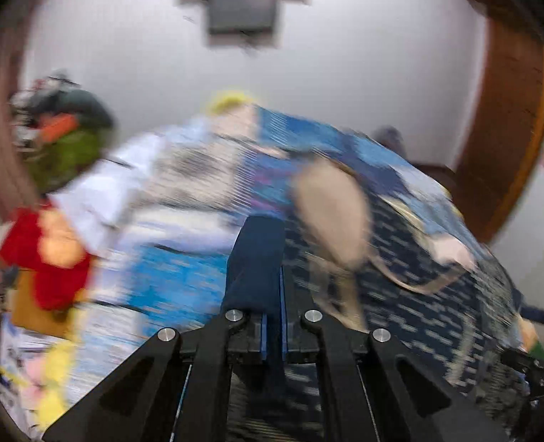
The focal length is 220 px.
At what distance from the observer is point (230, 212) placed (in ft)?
1.381

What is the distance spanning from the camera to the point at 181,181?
462 mm

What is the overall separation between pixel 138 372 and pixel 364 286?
283 mm

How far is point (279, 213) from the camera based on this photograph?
1.315 ft

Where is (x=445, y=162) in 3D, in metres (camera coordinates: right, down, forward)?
(1.842, -0.608, 1.725)

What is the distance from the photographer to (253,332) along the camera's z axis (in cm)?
7.0

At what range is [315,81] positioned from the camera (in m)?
1.177

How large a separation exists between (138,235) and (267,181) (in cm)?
31.1

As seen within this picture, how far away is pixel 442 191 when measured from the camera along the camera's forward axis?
0.457 meters

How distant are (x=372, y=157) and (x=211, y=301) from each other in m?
0.576

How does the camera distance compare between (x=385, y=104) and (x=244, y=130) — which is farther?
(x=385, y=104)

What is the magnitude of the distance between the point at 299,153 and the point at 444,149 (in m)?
2.000

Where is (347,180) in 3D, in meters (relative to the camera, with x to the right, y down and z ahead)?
(0.142, -0.076, 0.392)

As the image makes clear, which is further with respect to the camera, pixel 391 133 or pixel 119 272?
pixel 391 133

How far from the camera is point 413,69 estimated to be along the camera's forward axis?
108.4 cm

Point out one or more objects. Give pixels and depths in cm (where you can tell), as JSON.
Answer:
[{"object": "hood", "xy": [331, 208], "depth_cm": 33.9}, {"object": "red plush toy", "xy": [45, 255]}]

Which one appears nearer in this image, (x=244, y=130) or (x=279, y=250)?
(x=279, y=250)

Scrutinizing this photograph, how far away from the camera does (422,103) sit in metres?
1.285
